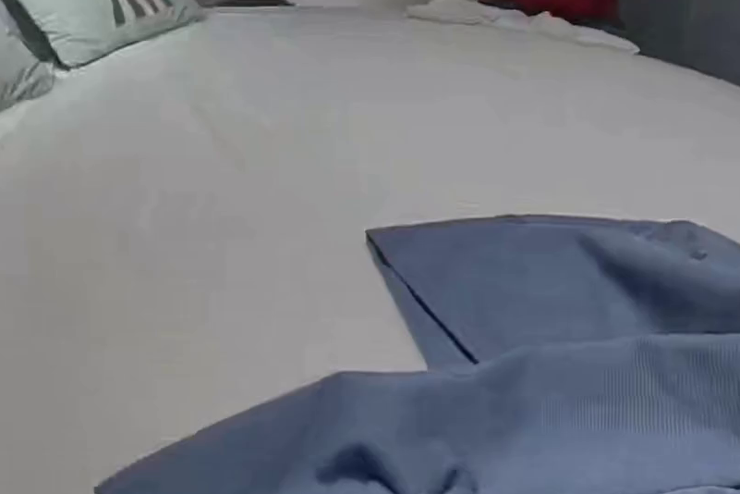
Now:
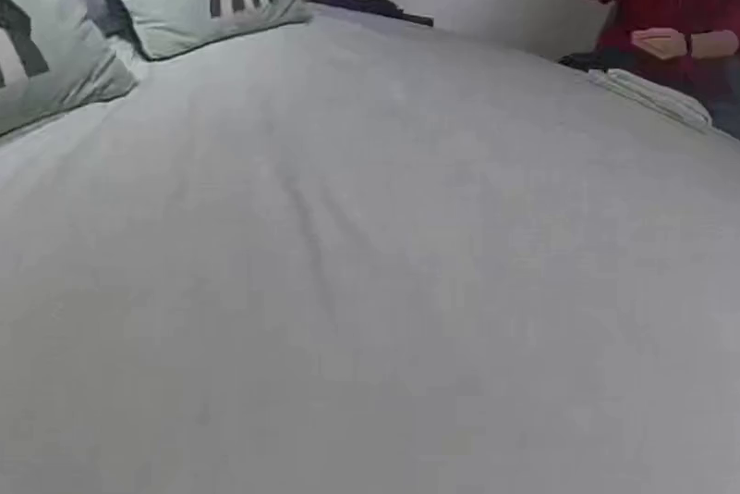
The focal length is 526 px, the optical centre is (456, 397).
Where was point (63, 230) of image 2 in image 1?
[16, 169]
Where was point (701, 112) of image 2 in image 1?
[580, 28]
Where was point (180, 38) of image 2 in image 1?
[92, 46]
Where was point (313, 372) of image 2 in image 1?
[217, 192]
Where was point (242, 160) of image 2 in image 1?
[156, 104]
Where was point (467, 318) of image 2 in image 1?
[343, 150]
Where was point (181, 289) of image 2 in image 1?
[114, 173]
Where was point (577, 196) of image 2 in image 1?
[446, 83]
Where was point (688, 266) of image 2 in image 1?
[551, 113]
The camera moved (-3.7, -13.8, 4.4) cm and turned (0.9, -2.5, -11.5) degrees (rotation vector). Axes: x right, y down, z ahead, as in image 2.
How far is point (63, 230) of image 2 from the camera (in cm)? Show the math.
Same point in image 1: (16, 169)
Lens distortion: too large to triangulate
Depth by eye ≈ 28.7 cm
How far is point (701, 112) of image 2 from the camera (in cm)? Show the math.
Same point in image 1: (580, 28)
Lens distortion: too large to triangulate
Depth by eye ≈ 92.8 cm
